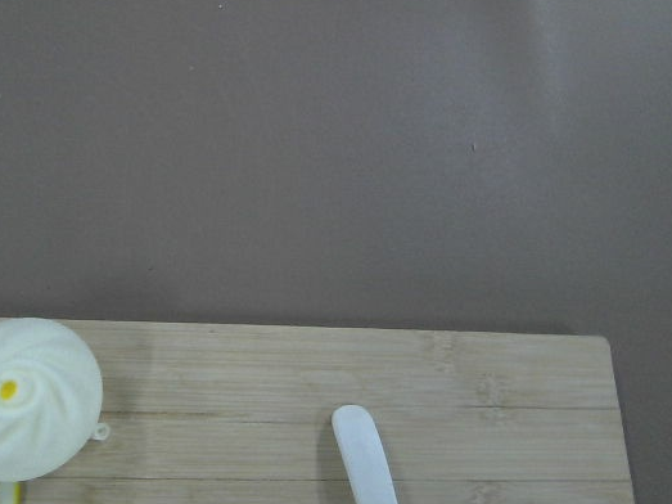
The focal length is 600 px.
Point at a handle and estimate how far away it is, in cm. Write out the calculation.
Pixel: (355, 431)
Opposite edges: (352, 488), (389, 477)
Apparent span = sqrt((389 - 352)^2 + (488 - 477)^2) = 39 px
True span: about 1.6 cm
Distance from the camera = focal length * true span / apparent span = 600 * 1.6 / 39 = 24.6 cm
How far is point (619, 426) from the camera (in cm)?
27.7
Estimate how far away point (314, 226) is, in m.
0.298
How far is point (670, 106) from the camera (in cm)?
35.1
